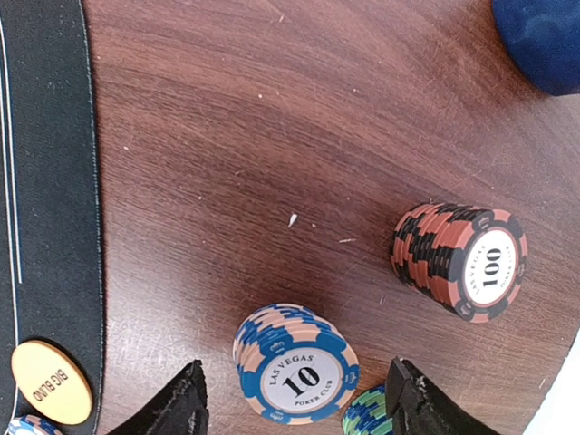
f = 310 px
Along the gripper's pointing direction, the dark blue mug located at column 526, row 36 lies ahead of the fingertips by 0.07 m.
In the photo, the dark blue mug located at column 526, row 36 is found to the right of the gripper.
